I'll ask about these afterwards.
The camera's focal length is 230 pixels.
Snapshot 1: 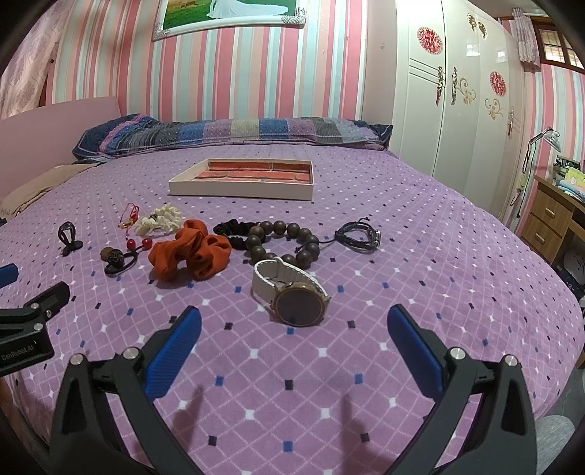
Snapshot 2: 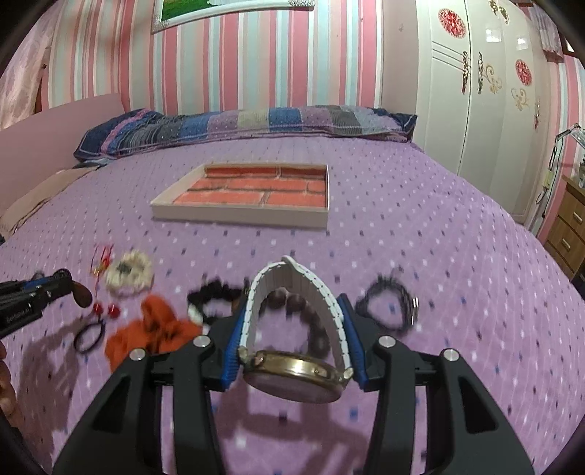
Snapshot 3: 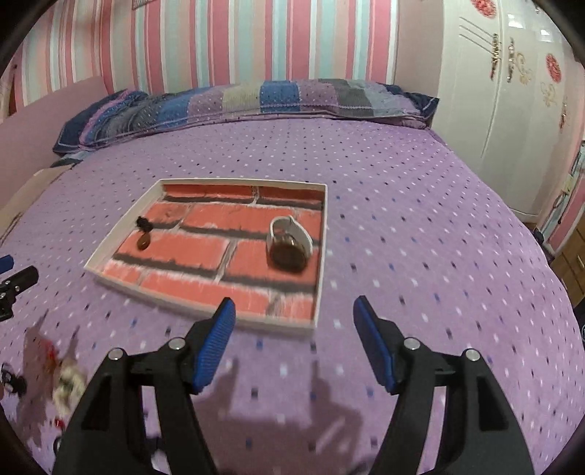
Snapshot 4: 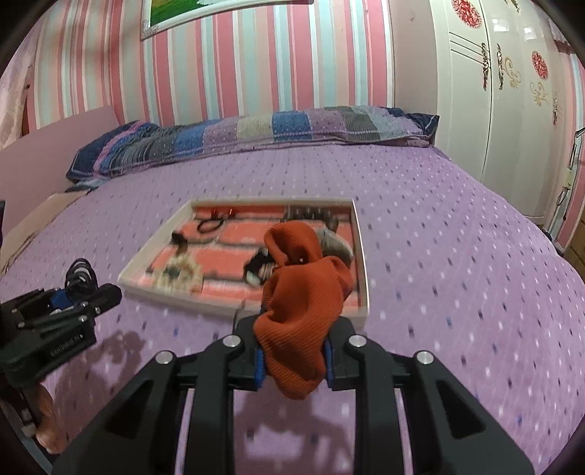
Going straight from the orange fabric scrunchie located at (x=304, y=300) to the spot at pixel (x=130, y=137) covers 1677 mm.
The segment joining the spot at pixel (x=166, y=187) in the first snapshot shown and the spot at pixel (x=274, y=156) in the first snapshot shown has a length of 484 mm.
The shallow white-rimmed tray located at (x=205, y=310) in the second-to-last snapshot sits 201 mm from the camera.
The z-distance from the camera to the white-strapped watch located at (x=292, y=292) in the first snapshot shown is 180 mm.
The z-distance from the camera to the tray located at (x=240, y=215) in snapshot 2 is 355 mm.
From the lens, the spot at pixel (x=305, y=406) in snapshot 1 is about 128 mm away.
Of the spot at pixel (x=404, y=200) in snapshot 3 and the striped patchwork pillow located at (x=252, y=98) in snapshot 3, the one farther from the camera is the striped patchwork pillow located at (x=252, y=98) in snapshot 3.
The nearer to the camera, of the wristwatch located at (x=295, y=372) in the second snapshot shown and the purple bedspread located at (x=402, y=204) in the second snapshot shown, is the wristwatch.
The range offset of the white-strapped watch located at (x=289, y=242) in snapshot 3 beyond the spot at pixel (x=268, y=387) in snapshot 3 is 75 mm.
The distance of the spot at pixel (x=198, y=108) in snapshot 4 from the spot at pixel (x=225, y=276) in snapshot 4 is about 1589 mm.
